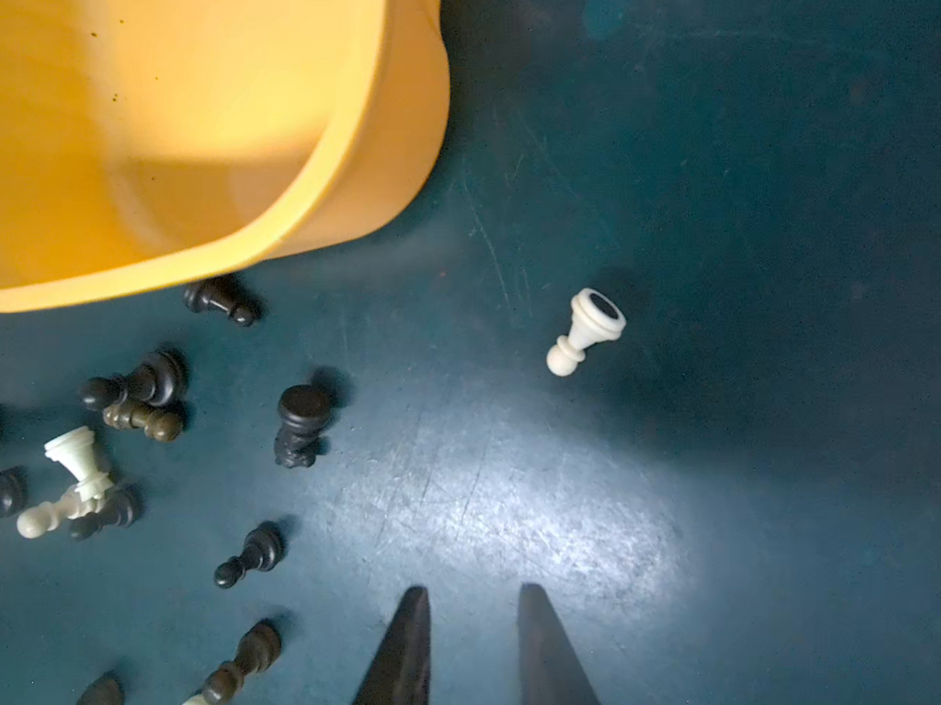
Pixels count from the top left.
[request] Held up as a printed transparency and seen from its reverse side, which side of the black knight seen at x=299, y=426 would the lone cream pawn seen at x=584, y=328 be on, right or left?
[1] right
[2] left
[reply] 2
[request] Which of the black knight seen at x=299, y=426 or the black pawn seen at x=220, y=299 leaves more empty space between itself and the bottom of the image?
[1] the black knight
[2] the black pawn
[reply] 2
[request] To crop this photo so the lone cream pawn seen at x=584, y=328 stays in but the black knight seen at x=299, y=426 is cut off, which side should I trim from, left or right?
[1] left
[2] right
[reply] 1
